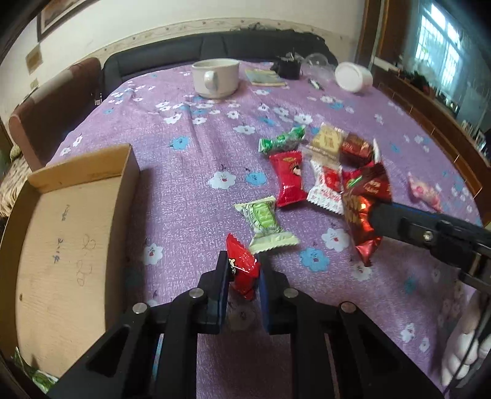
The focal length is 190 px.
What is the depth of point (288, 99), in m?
0.290
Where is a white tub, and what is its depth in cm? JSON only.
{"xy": [353, 77], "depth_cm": 33.5}
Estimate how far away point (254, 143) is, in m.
0.212
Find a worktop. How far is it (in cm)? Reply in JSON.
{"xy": [190, 172], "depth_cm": 18.4}
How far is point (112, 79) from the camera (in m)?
0.885
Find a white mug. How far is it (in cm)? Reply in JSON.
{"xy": [215, 78], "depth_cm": 24.6}
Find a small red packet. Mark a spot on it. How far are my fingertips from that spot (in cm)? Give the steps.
Where the fingertips would meet: pixel (243, 257), depth ≈ 13.1 cm
Small red packet: pixel (242, 267), depth ≈ 11.2 cm
Forward = object depth - fingertip depth = 11.2 - 13.1 = -1.9 cm
Right of the fingertips ≈ 0.0 cm
Down from the fingertips ≈ 0.2 cm
Distance = √(forward² + right² + down²) = √((-1.9)² + 0.0² + 0.2²) = 1.9 cm
